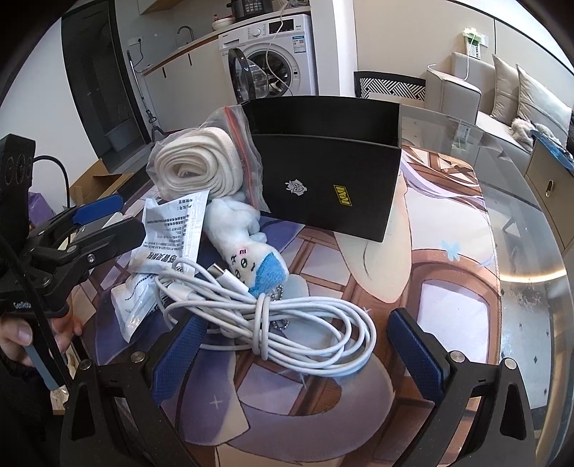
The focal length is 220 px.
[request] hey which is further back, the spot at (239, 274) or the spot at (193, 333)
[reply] the spot at (239, 274)
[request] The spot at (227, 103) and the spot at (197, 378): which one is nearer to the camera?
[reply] the spot at (197, 378)
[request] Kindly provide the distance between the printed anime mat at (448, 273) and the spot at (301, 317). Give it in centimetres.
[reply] approximately 10.8 cm
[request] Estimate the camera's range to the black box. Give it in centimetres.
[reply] approximately 14.5 cm
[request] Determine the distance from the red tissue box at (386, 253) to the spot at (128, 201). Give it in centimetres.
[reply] not in this picture
